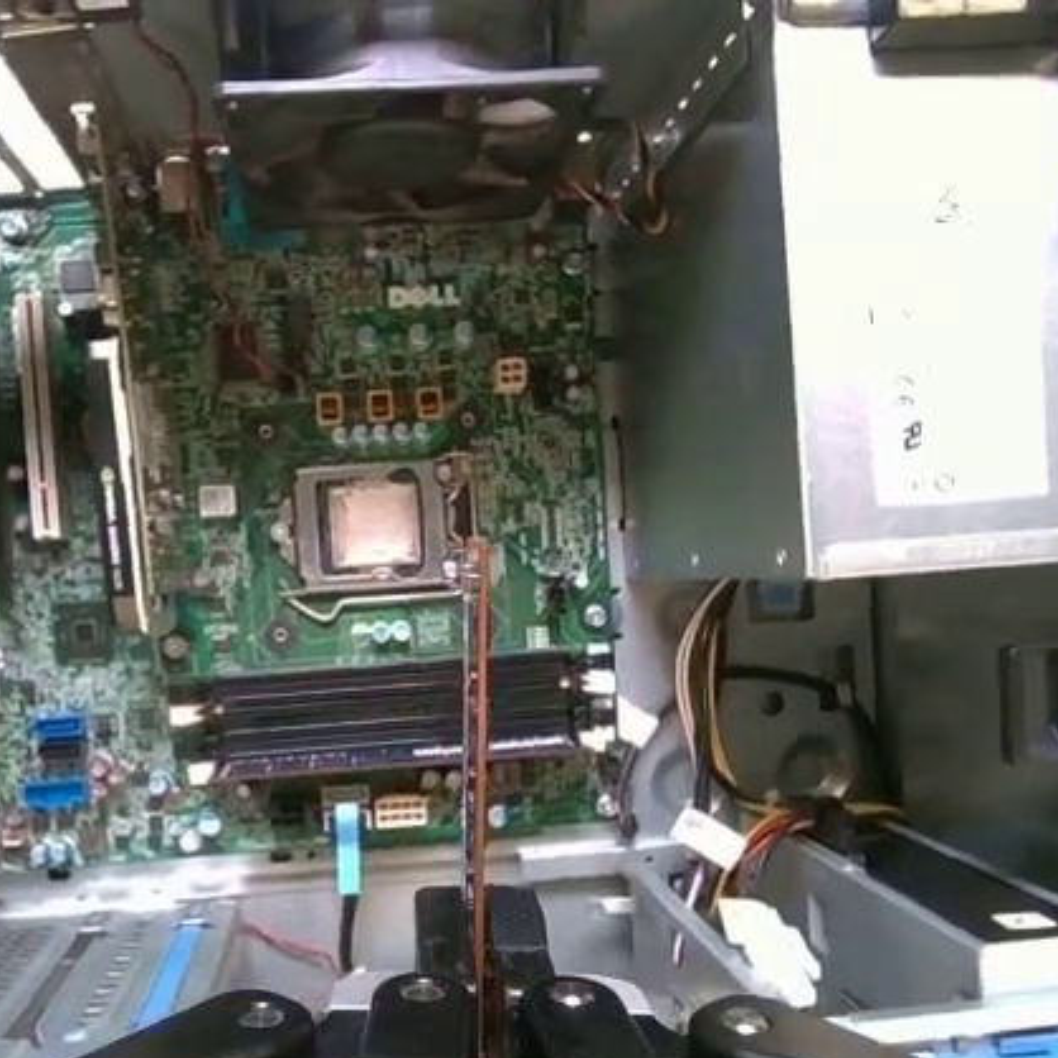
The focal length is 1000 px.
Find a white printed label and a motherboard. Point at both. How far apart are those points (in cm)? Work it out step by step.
White printed label: pixel (715, 841), depth ≈ 35.8 cm
Motherboard: pixel (226, 444), depth ≈ 37.1 cm
Offset in the image plane ≈ 22.9 cm
Depth offset = 37.1 - 35.8 = 1.3 cm
Distance = sqrt(offset in the image plane^2 + depth offset^2) = sqrt(22.9^2 + 1.3^2) = 22.9 cm
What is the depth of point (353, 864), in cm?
36.3
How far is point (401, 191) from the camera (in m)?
0.299
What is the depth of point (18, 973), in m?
0.324
